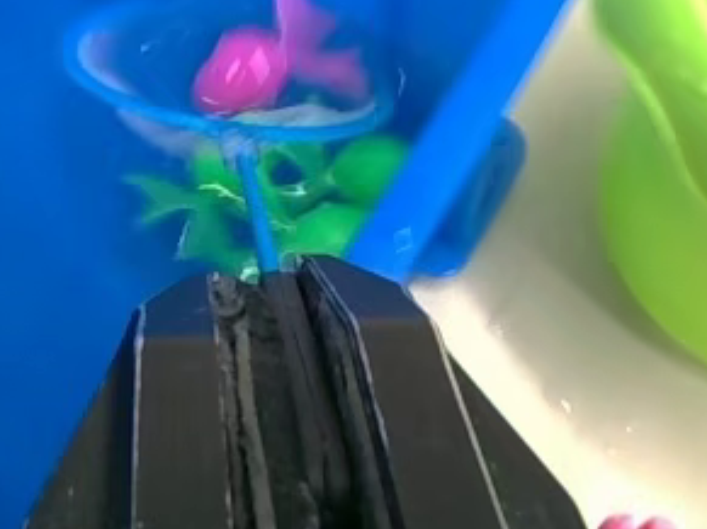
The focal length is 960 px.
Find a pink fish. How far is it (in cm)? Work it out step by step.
Position in the image: (249, 71)
Edges: (218, 112), (336, 23)
Apparent span = √((336 − 218)² + (112 − 23)²) = 148 px
True span ≈ 3.4 cm
Distance from the camera = focal length × true span ÷ apparent span = 960 × 3.4 ÷ 148 = 22.1 cm
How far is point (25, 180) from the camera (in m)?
0.226
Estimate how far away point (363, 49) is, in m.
0.219
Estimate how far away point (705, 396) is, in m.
0.195
